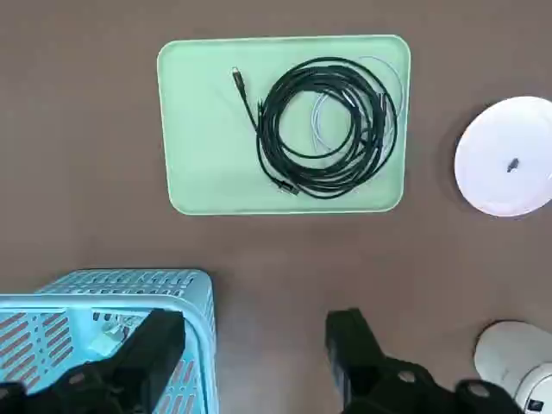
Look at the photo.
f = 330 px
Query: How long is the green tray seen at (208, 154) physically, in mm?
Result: roughly 383 millimetres
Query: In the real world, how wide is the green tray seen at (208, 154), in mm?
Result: roughly 270 millimetres
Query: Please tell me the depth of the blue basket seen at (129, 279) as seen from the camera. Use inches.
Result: roughly 20.6 inches
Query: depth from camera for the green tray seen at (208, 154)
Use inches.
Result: roughly 21.0 inches
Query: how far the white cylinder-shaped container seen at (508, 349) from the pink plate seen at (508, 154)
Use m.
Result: roughly 0.312 metres
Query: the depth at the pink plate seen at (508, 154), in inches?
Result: roughly 20.6 inches
